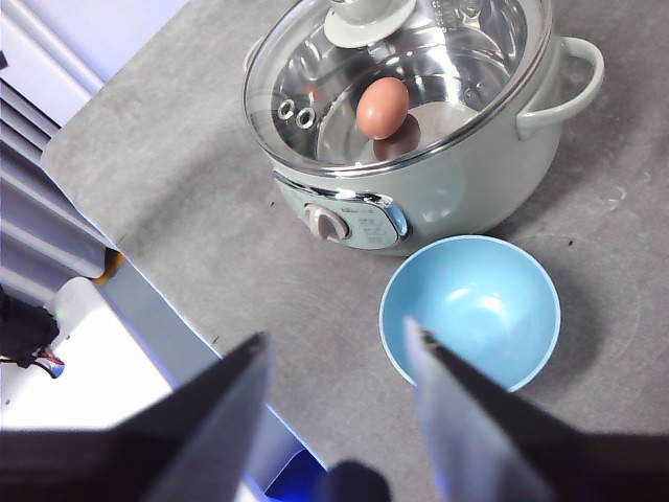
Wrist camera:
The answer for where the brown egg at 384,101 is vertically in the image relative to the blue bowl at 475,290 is up.
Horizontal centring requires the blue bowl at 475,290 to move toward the left.
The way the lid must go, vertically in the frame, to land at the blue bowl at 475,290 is down.
